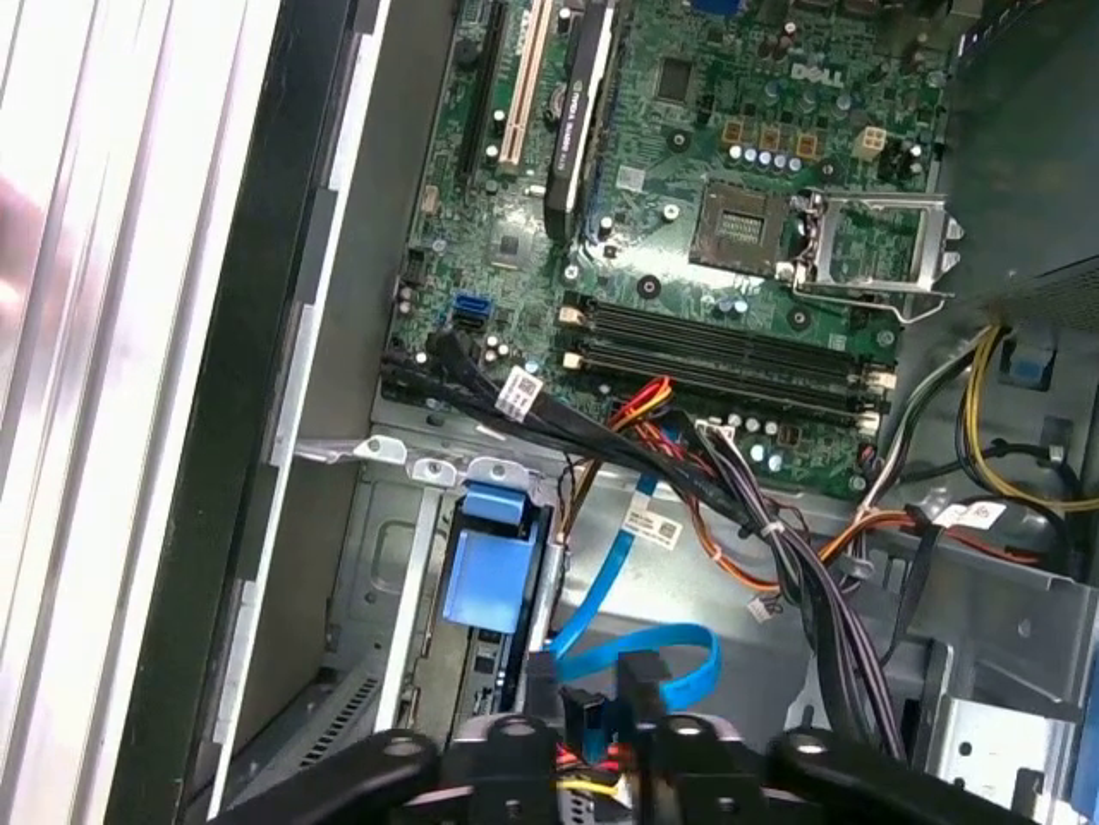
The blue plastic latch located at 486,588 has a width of 2 cm.
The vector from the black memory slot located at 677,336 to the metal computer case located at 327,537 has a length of 19 cm.
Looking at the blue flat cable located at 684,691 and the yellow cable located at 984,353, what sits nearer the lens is the blue flat cable.
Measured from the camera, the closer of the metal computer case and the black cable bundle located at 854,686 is the black cable bundle.
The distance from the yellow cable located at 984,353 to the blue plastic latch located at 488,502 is 26 cm.
